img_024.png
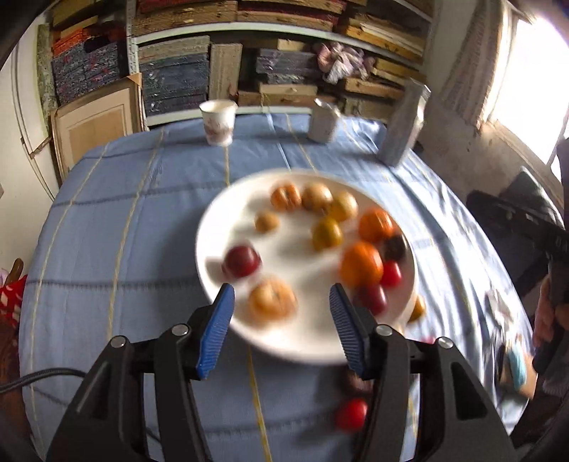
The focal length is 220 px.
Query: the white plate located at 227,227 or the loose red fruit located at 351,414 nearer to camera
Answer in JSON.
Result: {"estimate": "loose red fruit"}
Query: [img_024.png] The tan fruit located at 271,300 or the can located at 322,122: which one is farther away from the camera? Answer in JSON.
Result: {"estimate": "can"}
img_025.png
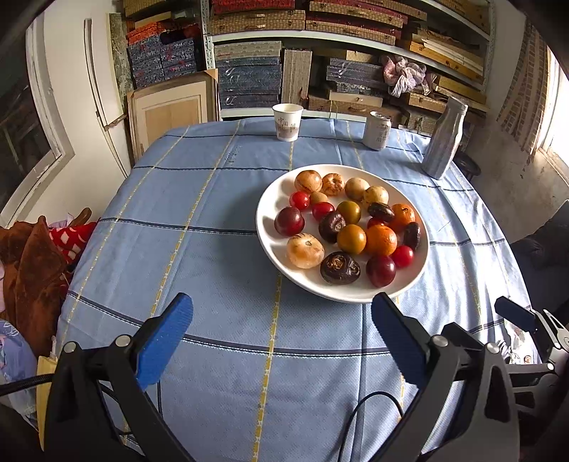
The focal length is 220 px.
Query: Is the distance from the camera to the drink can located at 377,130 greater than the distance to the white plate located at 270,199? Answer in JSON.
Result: {"estimate": true}
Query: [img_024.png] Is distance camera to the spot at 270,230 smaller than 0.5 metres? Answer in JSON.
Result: {"estimate": true}
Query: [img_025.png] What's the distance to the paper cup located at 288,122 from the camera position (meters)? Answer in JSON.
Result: {"estimate_m": 0.461}
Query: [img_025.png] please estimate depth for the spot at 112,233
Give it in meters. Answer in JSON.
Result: {"estimate_m": 0.307}
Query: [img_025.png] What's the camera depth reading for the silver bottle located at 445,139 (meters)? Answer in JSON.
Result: {"estimate_m": 0.361}
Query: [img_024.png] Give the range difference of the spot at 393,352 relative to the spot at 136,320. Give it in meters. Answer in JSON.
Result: {"estimate_m": -0.122}
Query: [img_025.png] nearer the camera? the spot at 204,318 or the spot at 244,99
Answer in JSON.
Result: {"estimate": "spot at 204,318"}
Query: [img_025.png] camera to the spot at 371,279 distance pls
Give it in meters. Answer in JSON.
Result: {"estimate_m": 0.241}
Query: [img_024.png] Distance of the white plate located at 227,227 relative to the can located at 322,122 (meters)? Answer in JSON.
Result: {"estimate_m": 0.318}
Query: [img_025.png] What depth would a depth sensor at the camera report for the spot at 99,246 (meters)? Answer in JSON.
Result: {"estimate_m": 0.288}
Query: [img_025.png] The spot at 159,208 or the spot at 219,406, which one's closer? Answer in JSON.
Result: {"estimate": "spot at 219,406"}
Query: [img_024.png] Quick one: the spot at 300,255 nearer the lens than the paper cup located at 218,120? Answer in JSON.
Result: {"estimate": true}
